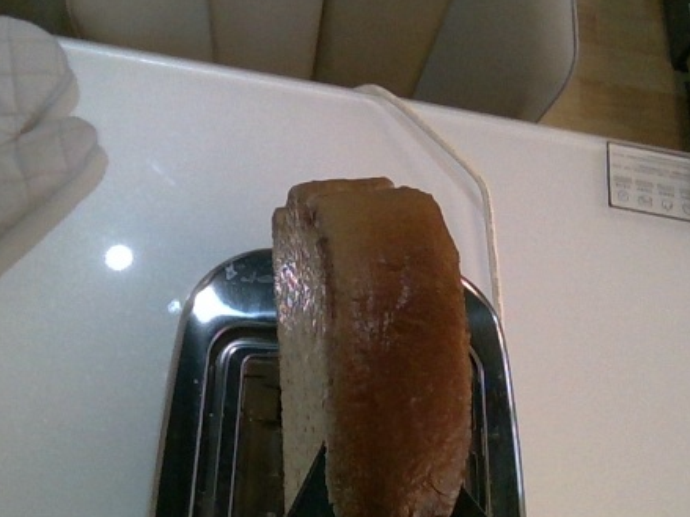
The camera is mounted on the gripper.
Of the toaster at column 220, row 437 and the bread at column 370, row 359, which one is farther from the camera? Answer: the toaster
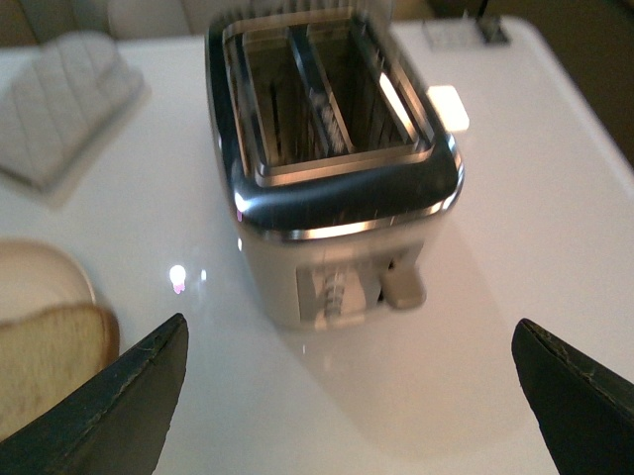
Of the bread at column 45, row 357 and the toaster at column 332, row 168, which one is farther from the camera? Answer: the bread
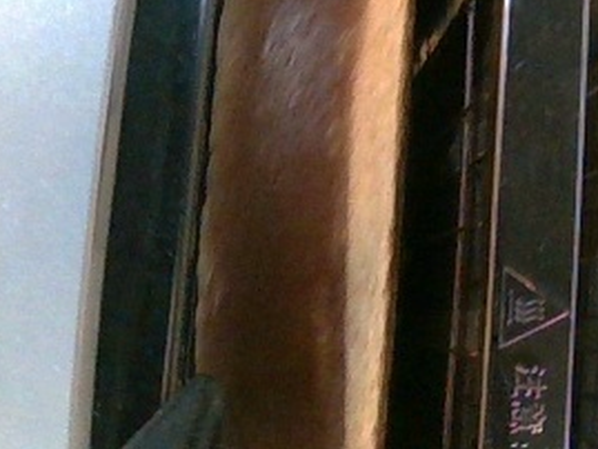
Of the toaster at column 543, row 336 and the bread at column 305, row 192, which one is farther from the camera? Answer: the toaster
